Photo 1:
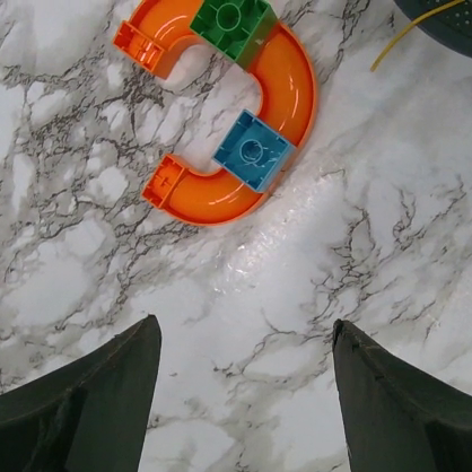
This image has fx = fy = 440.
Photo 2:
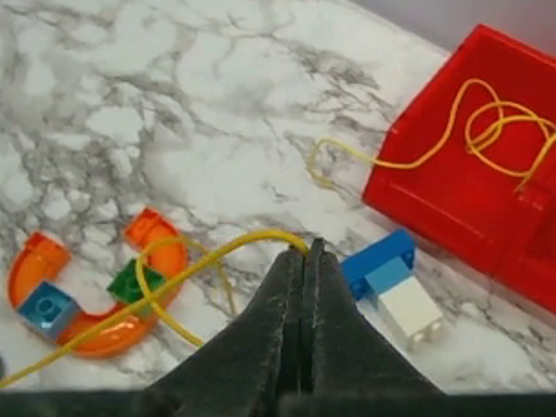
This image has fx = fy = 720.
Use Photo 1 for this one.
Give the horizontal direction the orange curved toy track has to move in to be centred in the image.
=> right
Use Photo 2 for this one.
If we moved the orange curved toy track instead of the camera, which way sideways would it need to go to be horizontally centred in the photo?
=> right
